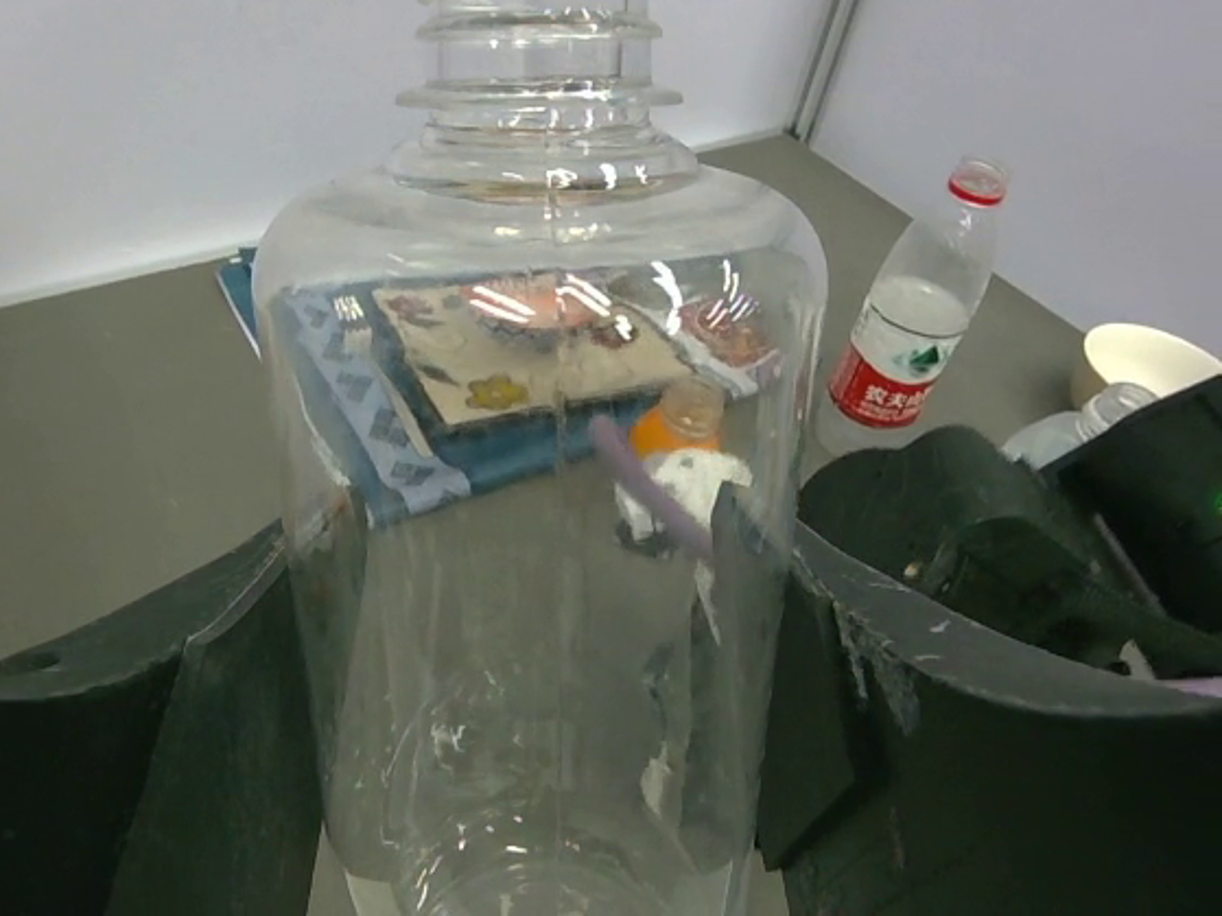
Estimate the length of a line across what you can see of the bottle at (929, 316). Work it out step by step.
Real size ≈ 6.2 cm
Edge pixels: (873, 288), (963, 333)
Apparent size = √((963 - 873)² + (333 - 288)²) = 101 px
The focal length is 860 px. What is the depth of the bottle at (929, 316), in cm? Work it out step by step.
Depth = focal length × real size / apparent size = 860 × 6.2 / 101 = 52.8 cm
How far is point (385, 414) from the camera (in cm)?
8.0
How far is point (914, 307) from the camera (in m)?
0.524
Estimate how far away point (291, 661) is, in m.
0.108
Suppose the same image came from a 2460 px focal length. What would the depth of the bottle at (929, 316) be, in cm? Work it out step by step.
Depth = focal length × real size / apparent size = 2460 × 6.2 / 101 = 151.0 cm
